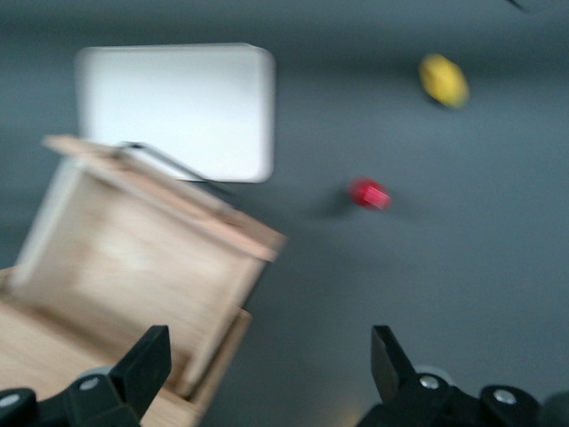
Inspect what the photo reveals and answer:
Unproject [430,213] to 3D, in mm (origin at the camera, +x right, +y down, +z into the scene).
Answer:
(273, -2, 657)

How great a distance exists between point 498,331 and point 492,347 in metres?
0.035

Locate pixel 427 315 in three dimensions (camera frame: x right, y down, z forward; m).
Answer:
(0.277, 0.203, 0.681)

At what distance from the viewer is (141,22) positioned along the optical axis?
2.143ft

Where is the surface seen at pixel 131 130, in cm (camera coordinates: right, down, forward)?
(-31.4, -16.7, 67.9)

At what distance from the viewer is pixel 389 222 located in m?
0.665

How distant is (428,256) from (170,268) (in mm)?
477

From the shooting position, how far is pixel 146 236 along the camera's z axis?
1.574 ft

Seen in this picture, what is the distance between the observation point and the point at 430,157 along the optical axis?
64.5 centimetres

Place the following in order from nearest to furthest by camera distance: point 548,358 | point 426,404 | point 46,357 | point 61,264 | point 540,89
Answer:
point 426,404
point 46,357
point 61,264
point 540,89
point 548,358

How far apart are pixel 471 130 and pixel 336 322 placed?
453 mm

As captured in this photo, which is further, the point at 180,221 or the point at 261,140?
the point at 261,140

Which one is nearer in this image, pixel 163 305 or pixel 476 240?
pixel 163 305

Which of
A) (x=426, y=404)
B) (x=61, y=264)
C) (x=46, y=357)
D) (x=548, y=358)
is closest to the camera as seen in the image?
(x=426, y=404)

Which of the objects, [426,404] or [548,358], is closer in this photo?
[426,404]

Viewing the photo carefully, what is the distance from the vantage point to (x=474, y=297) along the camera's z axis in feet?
2.201

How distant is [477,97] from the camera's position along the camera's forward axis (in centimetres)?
62.9

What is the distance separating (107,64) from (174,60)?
0.137 metres

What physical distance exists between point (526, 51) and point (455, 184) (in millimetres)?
268

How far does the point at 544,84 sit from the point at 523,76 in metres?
0.041

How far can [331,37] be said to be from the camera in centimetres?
63.5

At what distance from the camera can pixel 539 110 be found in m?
0.625

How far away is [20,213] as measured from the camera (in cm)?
71.2
